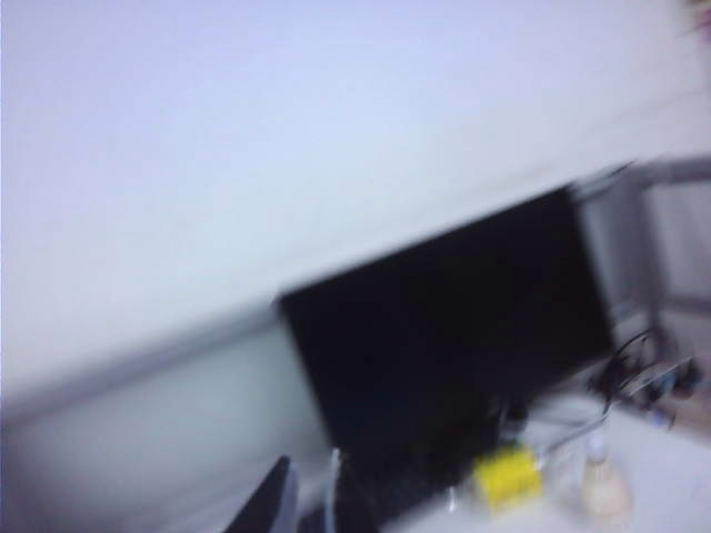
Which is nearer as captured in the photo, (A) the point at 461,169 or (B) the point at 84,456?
(B) the point at 84,456

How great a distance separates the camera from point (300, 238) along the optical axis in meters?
0.846

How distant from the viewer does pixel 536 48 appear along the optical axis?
1011mm

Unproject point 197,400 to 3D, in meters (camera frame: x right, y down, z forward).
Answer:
(-0.260, 0.205, 0.784)

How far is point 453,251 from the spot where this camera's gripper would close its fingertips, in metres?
0.716

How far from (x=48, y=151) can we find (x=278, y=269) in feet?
1.212

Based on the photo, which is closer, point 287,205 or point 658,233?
point 287,205

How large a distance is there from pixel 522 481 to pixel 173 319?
0.572 meters

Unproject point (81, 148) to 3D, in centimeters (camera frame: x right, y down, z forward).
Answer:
(-41.4, -17.5, 74.0)

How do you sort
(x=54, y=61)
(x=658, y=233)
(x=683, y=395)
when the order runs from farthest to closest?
1. (x=658, y=233)
2. (x=683, y=395)
3. (x=54, y=61)

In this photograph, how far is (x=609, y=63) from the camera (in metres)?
1.076

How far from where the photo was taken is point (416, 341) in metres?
0.785

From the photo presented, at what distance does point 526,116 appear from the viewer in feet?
3.290

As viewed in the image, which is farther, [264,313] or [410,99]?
[410,99]

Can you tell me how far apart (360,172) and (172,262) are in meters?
0.345

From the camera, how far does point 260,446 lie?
820 millimetres

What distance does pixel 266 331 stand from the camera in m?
0.813

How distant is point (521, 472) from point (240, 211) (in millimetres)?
581

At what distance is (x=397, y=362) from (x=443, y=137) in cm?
43.3

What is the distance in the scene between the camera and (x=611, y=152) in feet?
3.533

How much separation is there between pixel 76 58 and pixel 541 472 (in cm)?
93.6

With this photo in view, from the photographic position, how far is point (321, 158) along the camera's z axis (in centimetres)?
85.9

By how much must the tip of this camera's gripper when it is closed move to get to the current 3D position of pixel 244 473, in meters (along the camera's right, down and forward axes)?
(-0.184, 0.293, 0.720)

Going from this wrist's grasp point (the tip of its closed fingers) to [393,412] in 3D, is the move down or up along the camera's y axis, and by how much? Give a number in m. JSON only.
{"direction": "down", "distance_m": 0.188}

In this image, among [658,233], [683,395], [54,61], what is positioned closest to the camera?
[54,61]

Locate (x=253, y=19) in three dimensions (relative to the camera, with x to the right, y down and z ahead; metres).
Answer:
(-0.181, -0.405, 0.825)

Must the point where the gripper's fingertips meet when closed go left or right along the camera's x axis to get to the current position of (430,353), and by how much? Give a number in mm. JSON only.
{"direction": "right", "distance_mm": 112}
